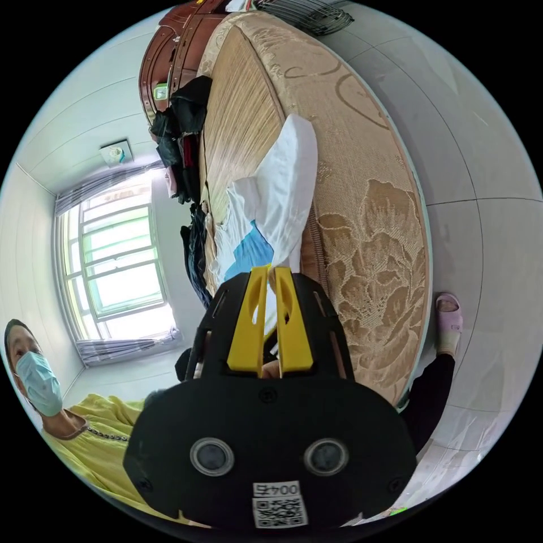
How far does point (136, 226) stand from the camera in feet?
6.152

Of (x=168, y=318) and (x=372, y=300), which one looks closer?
(x=372, y=300)

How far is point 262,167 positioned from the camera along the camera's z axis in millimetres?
258

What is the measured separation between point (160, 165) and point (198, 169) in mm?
1483

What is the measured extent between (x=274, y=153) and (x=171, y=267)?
8.156ft

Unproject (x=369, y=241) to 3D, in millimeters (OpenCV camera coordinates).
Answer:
(117, -41, 169)

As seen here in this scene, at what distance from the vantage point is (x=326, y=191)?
17.9cm

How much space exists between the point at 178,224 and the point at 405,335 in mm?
2699

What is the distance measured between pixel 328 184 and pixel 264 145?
177 mm

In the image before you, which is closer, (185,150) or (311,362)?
(311,362)

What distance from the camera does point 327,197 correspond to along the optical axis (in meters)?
0.180

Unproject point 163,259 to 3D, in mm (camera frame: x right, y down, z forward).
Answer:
(-1683, -244, 2069)

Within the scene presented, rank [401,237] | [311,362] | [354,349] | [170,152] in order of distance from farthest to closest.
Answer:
[170,152]
[354,349]
[401,237]
[311,362]

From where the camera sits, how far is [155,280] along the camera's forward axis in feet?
7.095

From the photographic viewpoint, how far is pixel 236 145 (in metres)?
0.367

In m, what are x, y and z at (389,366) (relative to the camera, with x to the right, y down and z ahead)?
(0.194, 0.151, 0.193)

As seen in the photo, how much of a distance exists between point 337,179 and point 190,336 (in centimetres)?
290.0

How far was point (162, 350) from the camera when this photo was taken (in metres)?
2.129

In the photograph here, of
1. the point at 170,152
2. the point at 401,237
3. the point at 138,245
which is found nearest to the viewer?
the point at 401,237

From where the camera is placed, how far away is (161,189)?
190.6 cm

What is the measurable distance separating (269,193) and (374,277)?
22.1cm

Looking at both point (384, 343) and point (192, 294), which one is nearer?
point (384, 343)

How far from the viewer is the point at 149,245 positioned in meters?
2.022
